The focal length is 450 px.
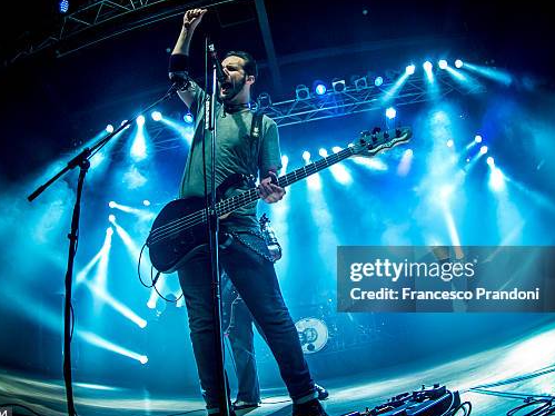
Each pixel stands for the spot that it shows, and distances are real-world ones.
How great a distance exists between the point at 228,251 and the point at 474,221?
8829mm

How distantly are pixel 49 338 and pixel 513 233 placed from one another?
977cm

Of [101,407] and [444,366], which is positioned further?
[444,366]

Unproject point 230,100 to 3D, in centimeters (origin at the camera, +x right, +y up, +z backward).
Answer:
(-37, 85, -357)

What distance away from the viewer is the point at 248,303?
3.00 m

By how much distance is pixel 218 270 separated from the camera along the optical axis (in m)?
2.29

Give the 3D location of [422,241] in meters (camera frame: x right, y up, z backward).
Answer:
(3.50, -0.82, -10.92)

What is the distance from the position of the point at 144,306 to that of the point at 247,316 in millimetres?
5767

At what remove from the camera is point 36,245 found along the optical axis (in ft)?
29.4

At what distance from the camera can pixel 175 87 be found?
9.61 feet

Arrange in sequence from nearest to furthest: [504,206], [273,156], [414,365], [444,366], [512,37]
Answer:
[273,156]
[444,366]
[414,365]
[512,37]
[504,206]

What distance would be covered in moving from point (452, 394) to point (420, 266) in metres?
6.94

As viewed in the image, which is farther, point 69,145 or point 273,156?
point 69,145

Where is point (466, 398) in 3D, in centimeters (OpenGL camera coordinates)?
(120, -122, -288)

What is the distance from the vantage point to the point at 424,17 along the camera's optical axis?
324 inches

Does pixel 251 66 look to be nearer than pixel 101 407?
Yes

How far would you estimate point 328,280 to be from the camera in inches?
417

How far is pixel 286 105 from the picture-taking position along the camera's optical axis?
8983 millimetres

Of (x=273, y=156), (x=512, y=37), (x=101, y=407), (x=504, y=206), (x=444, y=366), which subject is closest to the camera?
(x=273, y=156)

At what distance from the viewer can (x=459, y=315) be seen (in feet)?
29.9

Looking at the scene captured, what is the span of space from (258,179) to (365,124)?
7.31 meters

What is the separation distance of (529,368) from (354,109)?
6352 mm

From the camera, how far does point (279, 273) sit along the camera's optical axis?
36.6 ft
